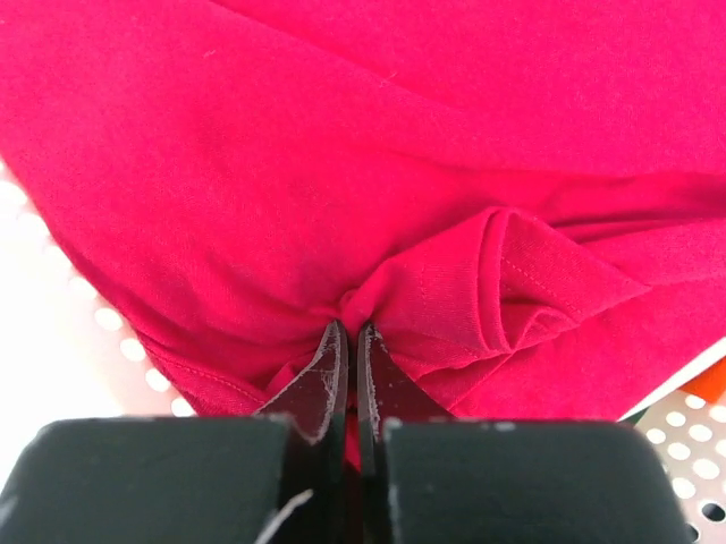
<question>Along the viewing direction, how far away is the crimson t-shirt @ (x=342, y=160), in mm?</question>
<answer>The depth is 128 mm.</answer>
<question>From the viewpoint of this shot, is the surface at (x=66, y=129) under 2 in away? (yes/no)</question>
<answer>No.</answer>
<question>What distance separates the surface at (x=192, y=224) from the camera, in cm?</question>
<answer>The camera is 12.9 cm from the surface at (x=192, y=224).</answer>
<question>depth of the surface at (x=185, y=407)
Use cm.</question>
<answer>Its depth is about 13.0 cm.</answer>
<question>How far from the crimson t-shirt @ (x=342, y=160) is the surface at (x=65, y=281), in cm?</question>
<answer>Estimated: 8.5 cm.</answer>
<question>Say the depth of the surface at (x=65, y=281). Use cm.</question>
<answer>Looks like 12.4 cm.</answer>
